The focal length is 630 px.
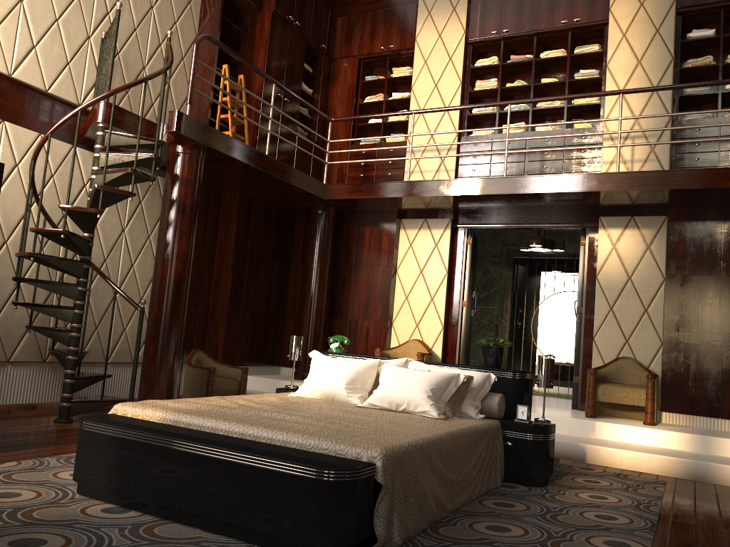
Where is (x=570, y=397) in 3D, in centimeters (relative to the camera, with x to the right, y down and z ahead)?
(248, 149, 762)

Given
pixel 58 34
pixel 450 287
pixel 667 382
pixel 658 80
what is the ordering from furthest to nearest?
pixel 450 287
pixel 658 80
pixel 667 382
pixel 58 34

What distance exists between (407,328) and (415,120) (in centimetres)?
234

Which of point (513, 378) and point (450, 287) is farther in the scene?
point (450, 287)

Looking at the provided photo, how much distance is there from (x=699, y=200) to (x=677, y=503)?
2851mm

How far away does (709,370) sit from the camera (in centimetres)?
541

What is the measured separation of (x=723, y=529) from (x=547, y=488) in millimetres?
901

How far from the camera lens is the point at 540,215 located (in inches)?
255

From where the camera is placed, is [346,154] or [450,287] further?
[346,154]

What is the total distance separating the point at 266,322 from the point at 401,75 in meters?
3.29

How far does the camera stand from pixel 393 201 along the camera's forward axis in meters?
6.46

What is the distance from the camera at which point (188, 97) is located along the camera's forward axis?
4.91m

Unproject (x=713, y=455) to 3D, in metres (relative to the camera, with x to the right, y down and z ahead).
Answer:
(2.62, 1.37, 4.75)

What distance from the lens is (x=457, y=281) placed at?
6790 mm

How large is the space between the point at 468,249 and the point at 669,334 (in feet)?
7.09

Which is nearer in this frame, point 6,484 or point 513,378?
point 6,484

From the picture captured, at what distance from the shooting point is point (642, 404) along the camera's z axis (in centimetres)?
529

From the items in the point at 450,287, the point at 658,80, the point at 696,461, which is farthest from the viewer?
the point at 450,287

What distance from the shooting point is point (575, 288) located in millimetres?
7951

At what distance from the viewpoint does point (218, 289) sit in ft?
21.8

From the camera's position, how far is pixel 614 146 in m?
5.42

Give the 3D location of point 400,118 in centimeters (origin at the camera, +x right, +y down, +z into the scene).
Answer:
(41, -181, 739)

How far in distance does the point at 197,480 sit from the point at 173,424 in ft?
1.54
